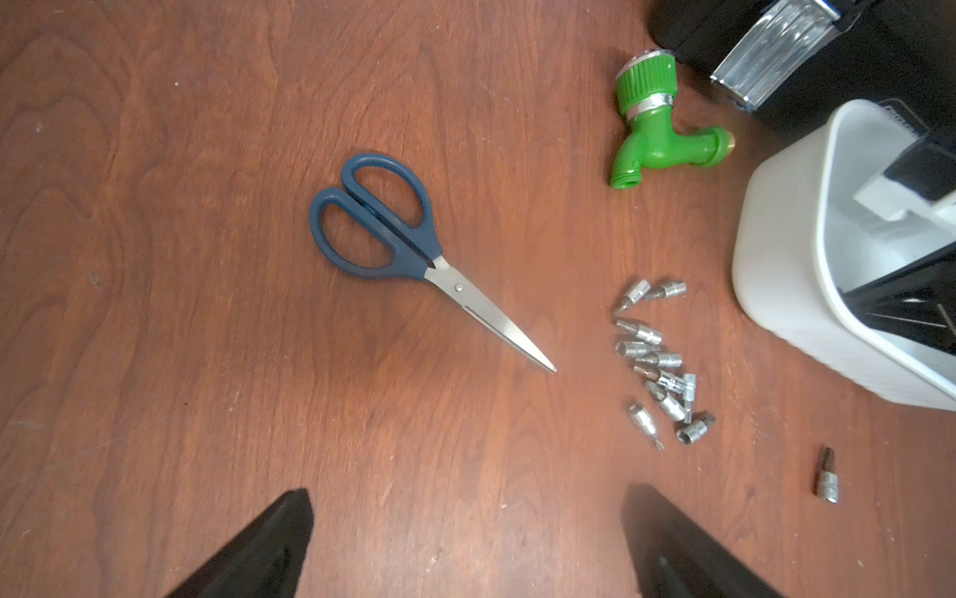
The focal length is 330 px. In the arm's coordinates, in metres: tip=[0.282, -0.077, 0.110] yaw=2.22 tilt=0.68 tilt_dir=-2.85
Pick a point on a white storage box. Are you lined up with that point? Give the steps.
White storage box: pixel (814, 245)
Where the gripper would land if it went straight down: (424, 432)
Error right in the picture: about 0.230 m
Error up in the picture: about 0.101 m
Picture right, in the arm's axes = (cos(yaw), sin(yaw)) = (cos(2.22), sin(2.22)) = (-0.605, 0.797)
Picture up, in the arm's axes = (-sin(yaw), cos(yaw)) = (-0.797, -0.605)
Move = error right * picture right + error up * picture up = 0.230 * (-0.605, 0.797) + 0.101 * (-0.797, -0.605) = (-0.220, 0.122) m
Target = tip + move = (0.282, -0.077) + (-0.220, 0.122) = (0.062, 0.045) m
Length of the move = sqrt((-0.220)^2 + 0.122^2) = 0.252 m
Lined up (within 0.02 m)? 0.252 >= 0.02, so no
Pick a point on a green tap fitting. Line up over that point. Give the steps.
Green tap fitting: pixel (655, 148)
Where the gripper would land if it went straight down: (424, 432)
Error right in the picture: about 0.154 m
Error up in the picture: about 0.173 m
Picture right, in the arm's axes = (cos(yaw), sin(yaw)) = (cos(2.22), sin(2.22)) = (-0.605, 0.797)
Picture up, in the arm's axes = (-sin(yaw), cos(yaw)) = (-0.797, -0.605)
Move = error right * picture right + error up * picture up = 0.154 * (-0.605, 0.797) + 0.173 * (-0.797, -0.605) = (-0.231, 0.018) m
Target = tip + move = (0.282, -0.077) + (-0.231, 0.018) = (0.051, -0.059) m
Length of the move = sqrt((-0.231)^2 + 0.018^2) = 0.232 m
Lined up already (within 0.02 m)? 0.232 >= 0.02, so no
